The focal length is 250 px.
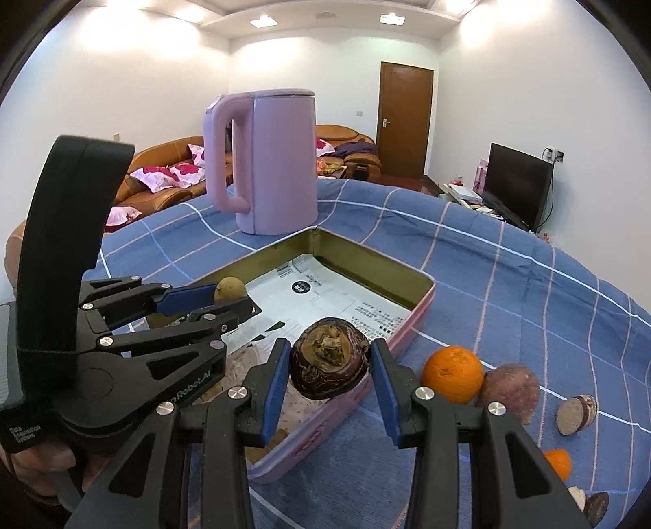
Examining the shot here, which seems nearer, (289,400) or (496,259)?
(289,400)

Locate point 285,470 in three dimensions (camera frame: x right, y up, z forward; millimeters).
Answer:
(-25, -108, 110)

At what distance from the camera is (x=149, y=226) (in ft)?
1.048

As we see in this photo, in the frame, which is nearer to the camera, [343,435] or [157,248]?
[343,435]

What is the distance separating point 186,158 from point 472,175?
3202 mm

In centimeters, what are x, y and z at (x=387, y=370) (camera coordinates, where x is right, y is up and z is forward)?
(2.3, -3.5, 9.0)

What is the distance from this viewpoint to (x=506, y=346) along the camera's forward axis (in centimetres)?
19.2

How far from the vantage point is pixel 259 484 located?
0.351 ft

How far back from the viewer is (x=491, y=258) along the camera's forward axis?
0.271m

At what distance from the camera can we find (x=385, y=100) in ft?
10.346

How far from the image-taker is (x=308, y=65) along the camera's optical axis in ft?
9.503

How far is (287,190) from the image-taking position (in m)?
0.331

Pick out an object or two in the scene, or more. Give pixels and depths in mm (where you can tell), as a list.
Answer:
- dark purple-brown shrivelled fruit [330,362]: 104 mm
- cut half fruit [576,415]

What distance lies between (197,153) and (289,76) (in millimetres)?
2152

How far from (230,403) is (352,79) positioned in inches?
171.94

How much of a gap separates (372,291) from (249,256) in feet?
0.409

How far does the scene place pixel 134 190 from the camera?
5.352ft

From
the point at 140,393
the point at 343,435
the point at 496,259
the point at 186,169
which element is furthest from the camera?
the point at 186,169
